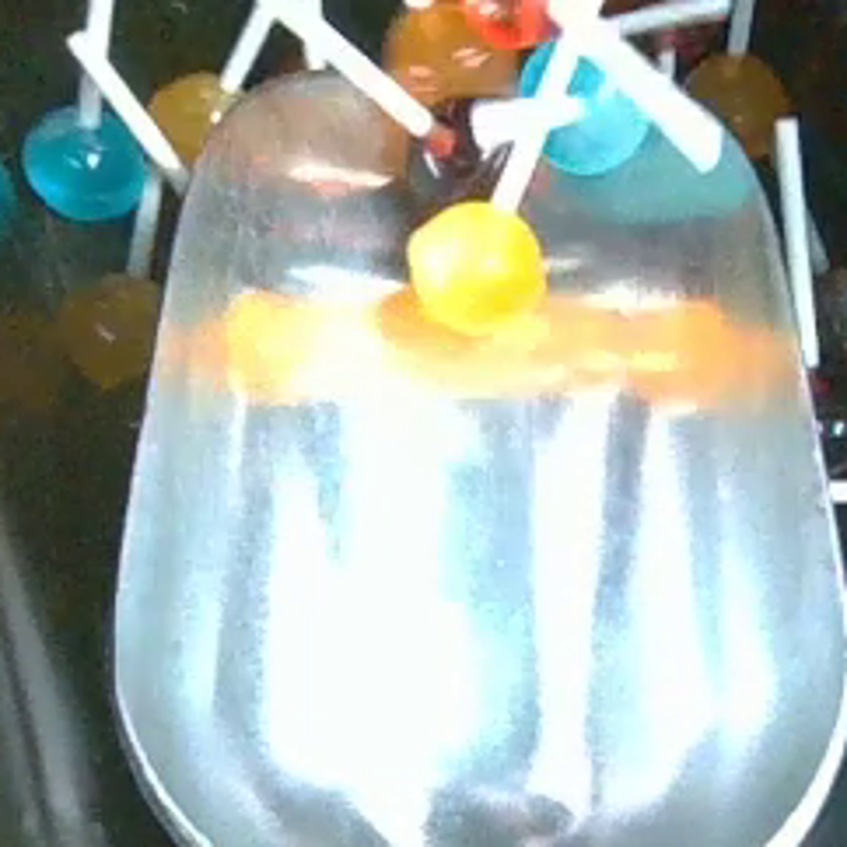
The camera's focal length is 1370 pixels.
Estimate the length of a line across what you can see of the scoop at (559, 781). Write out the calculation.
True span ~ 5.1 cm
Edges: (122, 706), (811, 825)
Span in the image = sqrt((811 - 122)**2 + (825 - 706)**2) = 699 px
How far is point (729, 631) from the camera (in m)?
0.113
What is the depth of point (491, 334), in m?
0.133
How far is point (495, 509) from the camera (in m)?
0.124
